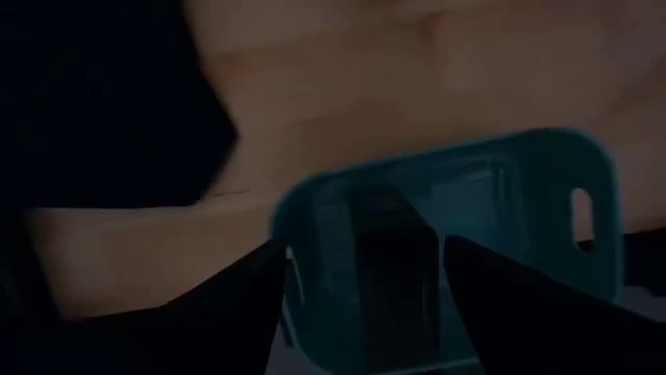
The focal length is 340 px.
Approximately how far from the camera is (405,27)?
0.626 feet

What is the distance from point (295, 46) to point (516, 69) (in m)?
0.129

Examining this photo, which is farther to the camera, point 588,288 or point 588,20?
point 588,20

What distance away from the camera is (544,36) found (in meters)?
0.190

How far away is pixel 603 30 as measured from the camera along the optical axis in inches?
7.44

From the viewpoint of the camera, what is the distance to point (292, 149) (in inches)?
8.12

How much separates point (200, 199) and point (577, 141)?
205 mm

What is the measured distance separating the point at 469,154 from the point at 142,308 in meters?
0.238

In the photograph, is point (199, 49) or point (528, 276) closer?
point (528, 276)

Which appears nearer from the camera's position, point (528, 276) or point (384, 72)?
point (528, 276)

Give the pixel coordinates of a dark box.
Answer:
(390, 250)

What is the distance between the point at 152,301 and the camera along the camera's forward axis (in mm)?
230

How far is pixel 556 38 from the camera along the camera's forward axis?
190mm

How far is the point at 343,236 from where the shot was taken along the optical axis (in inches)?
8.04

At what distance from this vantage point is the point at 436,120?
201 mm

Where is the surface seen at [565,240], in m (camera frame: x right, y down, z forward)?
(0.122, 0.026, 0.176)

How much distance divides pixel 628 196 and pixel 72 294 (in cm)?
37.2

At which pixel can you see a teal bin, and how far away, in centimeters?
[541,198], 18.7 centimeters

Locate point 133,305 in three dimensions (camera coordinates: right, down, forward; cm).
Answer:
(-14.0, 8.0, 23.1)
